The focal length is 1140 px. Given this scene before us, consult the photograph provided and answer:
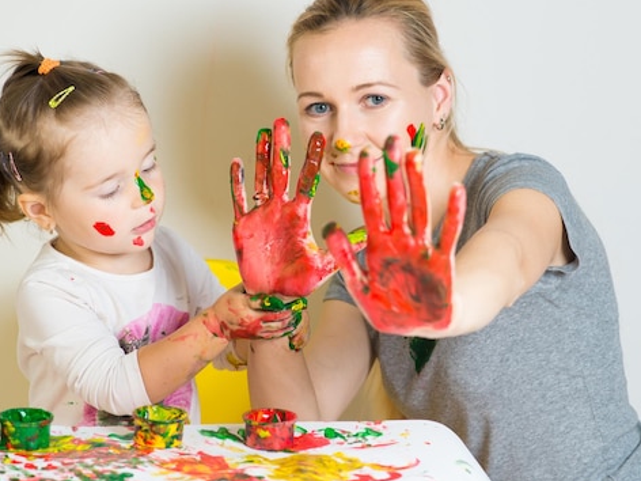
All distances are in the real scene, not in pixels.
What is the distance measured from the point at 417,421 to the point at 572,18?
1.03 meters

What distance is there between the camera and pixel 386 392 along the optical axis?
1.74 metres

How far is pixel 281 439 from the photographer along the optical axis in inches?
47.9

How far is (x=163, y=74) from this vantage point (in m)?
2.04

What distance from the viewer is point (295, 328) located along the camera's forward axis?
147 cm

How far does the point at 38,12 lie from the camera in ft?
6.56

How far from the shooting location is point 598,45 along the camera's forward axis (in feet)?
6.83

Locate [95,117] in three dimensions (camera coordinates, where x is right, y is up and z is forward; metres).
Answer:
(-0.29, 0.16, 1.48)

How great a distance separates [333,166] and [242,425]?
1.42ft

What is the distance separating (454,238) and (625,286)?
4.18ft

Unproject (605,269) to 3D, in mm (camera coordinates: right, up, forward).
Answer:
(390, -40, 1574)

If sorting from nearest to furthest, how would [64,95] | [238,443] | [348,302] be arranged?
[238,443] → [64,95] → [348,302]

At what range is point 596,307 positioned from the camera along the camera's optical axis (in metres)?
1.56

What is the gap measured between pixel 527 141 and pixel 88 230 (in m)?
0.93

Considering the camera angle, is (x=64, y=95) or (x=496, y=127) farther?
(x=496, y=127)

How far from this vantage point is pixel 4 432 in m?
1.19

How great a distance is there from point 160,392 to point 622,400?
65 centimetres

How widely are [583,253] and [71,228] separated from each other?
2.23 ft

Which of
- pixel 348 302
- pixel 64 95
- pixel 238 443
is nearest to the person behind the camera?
pixel 238 443

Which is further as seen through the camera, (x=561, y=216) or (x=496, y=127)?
(x=496, y=127)

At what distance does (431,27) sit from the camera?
1.64 meters

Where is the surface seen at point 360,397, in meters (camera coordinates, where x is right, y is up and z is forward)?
(0.07, -0.28, 2.05)

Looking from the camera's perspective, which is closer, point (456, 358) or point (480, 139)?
point (456, 358)
